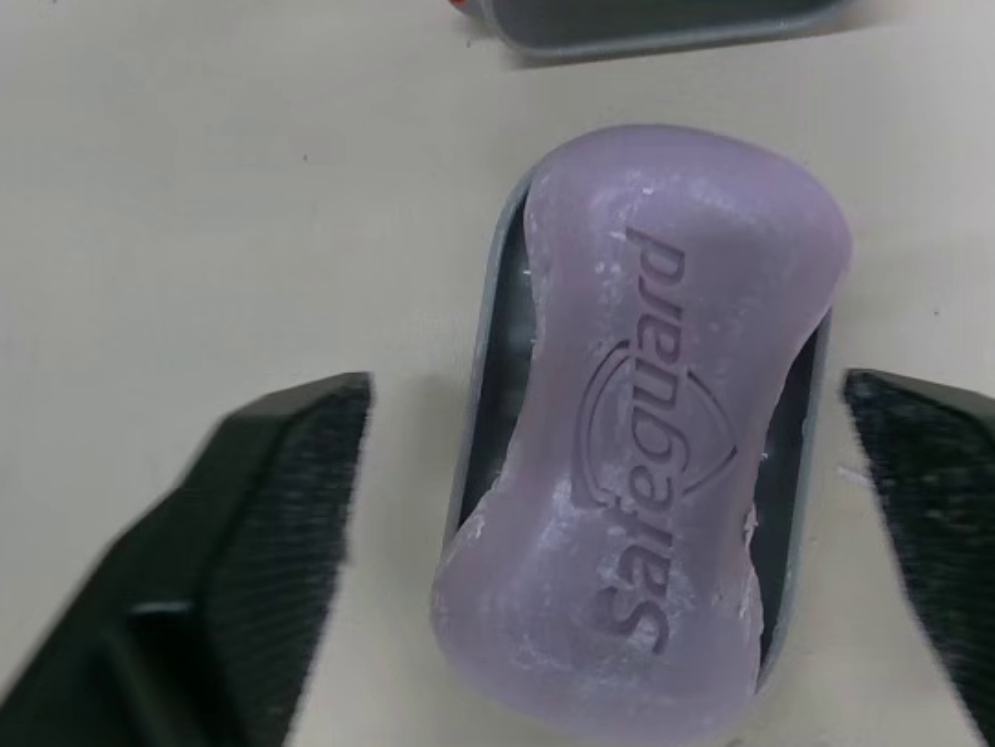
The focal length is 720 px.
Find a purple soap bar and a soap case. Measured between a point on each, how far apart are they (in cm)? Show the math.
Purple soap bar: pixel (597, 602), depth ≈ 8.5 cm
Soap case: pixel (507, 305), depth ≈ 11.7 cm
Difference across the image ≈ 3.9 cm
Depth difference = 11.7 - 8.5 = 3.2 cm
Straight-line distance = √(difference across the image² + depth difference²) = √(3.9² + 3.2²) = 5.0 cm
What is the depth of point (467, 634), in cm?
8.7
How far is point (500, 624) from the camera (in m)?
0.086
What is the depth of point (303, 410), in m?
0.079
